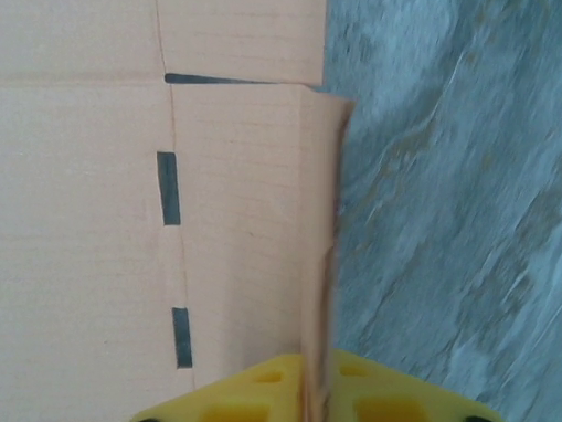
A string stretched from the spot at pixel (172, 348) to the spot at pixel (80, 115) would measure 8.7 cm.
The spot at pixel (156, 27) lies at roughly 13.1 cm from the camera.
The camera sees the spot at pixel (80, 115) at a depth of 13.4 cm.
Comparing how far the spot at pixel (140, 320) and the spot at pixel (264, 408) are from the camera, the farther is the spot at pixel (140, 320).
The camera sees the spot at pixel (361, 17) at a depth of 15.4 cm.
The camera is separated from the spot at pixel (172, 348) by 16.1 cm.
